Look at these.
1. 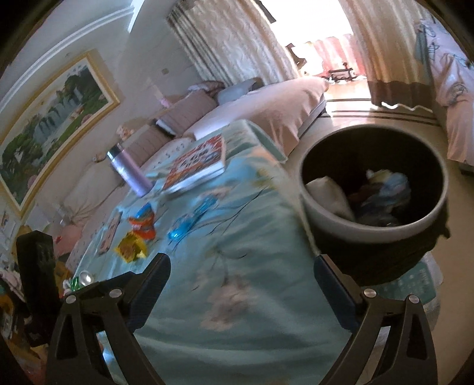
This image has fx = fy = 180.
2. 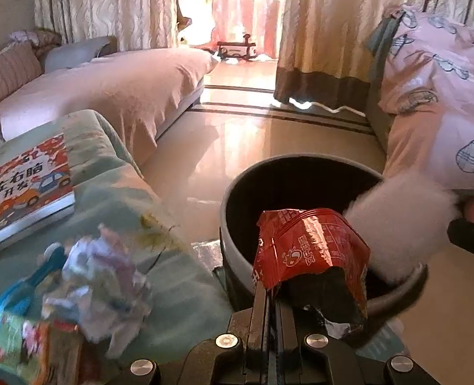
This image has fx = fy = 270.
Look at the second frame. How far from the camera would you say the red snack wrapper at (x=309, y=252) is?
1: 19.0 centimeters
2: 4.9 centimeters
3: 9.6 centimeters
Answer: 3
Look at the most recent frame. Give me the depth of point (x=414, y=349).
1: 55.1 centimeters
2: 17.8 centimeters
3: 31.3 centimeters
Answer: 1
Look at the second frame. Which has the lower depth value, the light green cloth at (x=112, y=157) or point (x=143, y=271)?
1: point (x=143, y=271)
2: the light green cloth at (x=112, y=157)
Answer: 1
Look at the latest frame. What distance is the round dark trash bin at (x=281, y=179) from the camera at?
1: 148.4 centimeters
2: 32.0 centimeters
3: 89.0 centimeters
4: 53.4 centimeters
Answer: 2
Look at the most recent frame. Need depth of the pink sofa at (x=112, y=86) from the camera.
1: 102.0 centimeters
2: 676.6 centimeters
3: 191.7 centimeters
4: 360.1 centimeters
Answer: 1
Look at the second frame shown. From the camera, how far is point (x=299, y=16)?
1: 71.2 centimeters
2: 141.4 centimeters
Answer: 2
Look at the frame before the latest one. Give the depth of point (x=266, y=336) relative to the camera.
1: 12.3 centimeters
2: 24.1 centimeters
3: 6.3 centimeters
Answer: 1
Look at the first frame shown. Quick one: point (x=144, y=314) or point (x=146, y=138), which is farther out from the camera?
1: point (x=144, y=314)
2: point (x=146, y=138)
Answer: 2
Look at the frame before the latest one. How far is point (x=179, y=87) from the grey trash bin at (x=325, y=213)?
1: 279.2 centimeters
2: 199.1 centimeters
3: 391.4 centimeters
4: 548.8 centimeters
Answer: 1
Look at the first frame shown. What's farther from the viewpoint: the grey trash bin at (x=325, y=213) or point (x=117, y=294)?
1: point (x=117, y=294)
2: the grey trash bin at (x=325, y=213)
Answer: 2
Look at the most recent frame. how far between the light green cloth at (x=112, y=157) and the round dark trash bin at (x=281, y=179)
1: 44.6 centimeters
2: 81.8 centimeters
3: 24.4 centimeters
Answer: 3
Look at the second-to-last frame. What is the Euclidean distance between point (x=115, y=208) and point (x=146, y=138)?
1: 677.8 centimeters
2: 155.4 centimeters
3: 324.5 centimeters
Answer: 2
